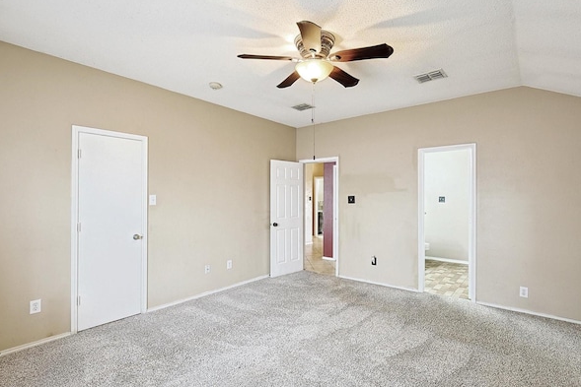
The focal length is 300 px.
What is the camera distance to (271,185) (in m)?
5.15

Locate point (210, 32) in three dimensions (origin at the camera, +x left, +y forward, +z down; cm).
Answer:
(65, 246, -131)

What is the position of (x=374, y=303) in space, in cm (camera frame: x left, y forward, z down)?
(-108, 377, 143)

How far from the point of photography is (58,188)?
294cm

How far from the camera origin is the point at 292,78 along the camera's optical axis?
272 cm

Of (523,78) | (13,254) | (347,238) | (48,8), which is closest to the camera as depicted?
(48,8)

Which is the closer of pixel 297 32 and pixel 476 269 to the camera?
pixel 297 32

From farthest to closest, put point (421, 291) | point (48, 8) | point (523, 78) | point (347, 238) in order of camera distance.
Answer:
point (347, 238)
point (421, 291)
point (523, 78)
point (48, 8)

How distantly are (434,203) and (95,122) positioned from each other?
6362 millimetres

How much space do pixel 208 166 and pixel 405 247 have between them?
3121mm

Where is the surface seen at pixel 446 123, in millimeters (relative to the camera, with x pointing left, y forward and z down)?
(-2146, 4027, -962)

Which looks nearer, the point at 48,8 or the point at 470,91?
the point at 48,8

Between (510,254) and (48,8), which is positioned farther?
(510,254)

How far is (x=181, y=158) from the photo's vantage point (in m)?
3.96

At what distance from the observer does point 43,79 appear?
9.49 ft

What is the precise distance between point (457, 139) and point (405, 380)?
3093 mm

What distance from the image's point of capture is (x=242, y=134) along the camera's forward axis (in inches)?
187

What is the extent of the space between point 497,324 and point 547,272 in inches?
34.7

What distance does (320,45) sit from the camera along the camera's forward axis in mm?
2180

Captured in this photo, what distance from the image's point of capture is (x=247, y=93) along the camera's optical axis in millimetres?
3876

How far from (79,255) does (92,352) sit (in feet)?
3.15

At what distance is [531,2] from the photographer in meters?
1.87

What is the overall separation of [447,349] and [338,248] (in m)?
2.59
